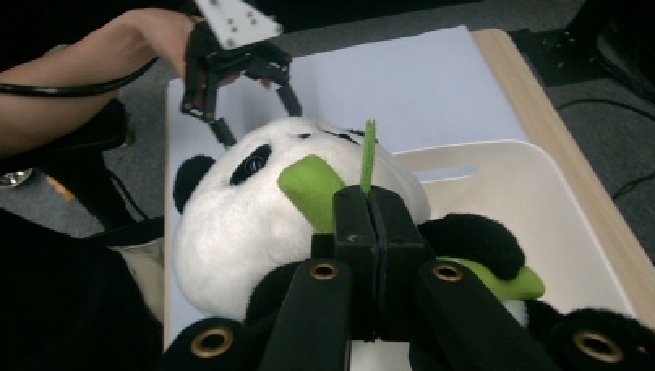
Q: The point at (521,91) — depth?
A) 88.3 cm
B) 57.4 cm
A: B
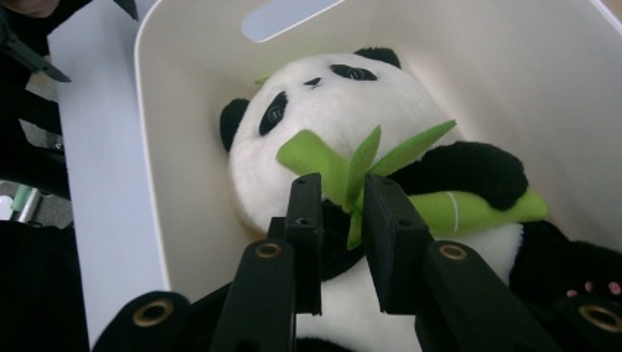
Q: The point at (138,27) — depth?
A) 101.3 cm
B) 63.8 cm
C) 40.2 cm
D) 25.3 cm
A: C
